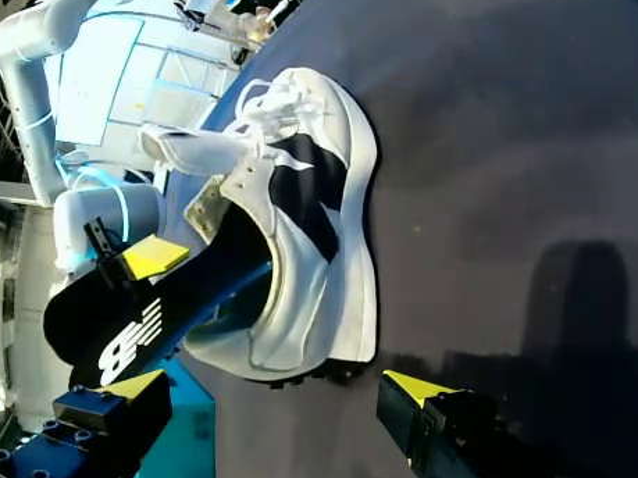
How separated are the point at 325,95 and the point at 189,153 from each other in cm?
12.6

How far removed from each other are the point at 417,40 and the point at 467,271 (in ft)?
0.645

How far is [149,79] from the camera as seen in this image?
2719 mm

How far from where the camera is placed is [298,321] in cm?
17.3

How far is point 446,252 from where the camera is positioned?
0.172 m

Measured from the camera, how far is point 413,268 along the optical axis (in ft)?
0.620

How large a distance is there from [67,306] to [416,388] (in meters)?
0.242

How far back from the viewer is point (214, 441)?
1.226 ft

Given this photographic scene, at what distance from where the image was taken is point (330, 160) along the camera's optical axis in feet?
0.685

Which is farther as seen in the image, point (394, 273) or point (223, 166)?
point (394, 273)

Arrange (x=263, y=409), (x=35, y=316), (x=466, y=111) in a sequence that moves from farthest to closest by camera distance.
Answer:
(x=35, y=316) → (x=263, y=409) → (x=466, y=111)

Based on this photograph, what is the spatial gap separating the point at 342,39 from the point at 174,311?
332 mm

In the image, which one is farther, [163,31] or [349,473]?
[163,31]

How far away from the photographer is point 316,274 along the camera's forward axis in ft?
0.595

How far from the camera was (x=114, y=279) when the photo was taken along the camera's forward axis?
18.7cm

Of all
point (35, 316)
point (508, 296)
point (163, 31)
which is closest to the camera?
point (508, 296)

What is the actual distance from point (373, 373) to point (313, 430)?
91 millimetres

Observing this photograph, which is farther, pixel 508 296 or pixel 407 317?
pixel 407 317

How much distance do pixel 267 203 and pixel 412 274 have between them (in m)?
0.104

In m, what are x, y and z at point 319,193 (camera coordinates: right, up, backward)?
(0.000, 0.030, -0.195)

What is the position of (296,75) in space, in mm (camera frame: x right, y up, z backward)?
(-15, 150, -240)

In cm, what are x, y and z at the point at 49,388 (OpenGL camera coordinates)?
(-612.9, -337.9, -393.3)

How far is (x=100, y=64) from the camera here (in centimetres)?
138.3
